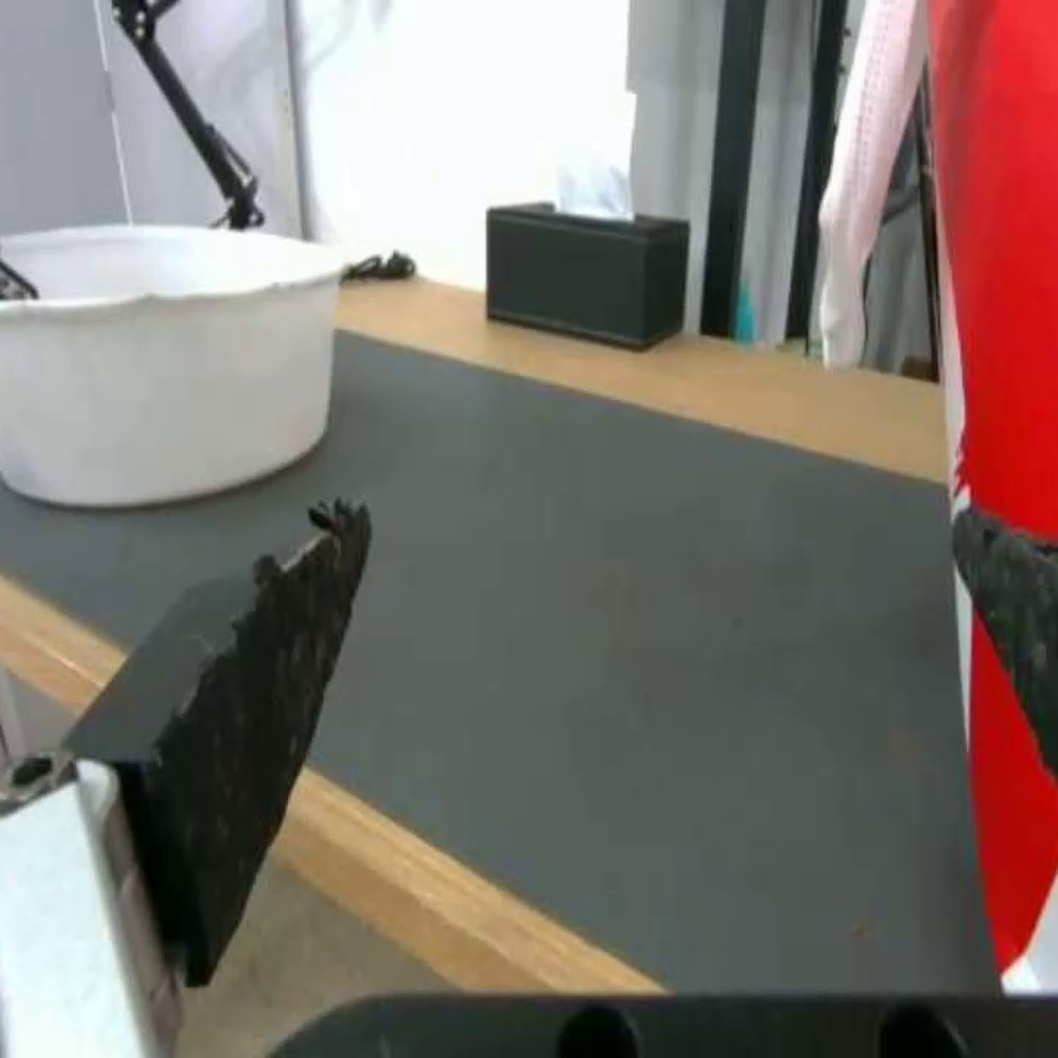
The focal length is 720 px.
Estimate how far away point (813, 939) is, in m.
0.222
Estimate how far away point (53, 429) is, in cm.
40.1
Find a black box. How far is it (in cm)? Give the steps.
Location: (588, 276)
Endpoints: (489, 263), (684, 288)
Size in the image = sqrt((684 - 489)^2 + (288 - 263)^2) = 197 px
Actual size ≈ 22.1 cm
Depth = focal length * actual size / size in the image = 720 * 22.1 / 197 = 80.8 cm
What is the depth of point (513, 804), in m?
0.262
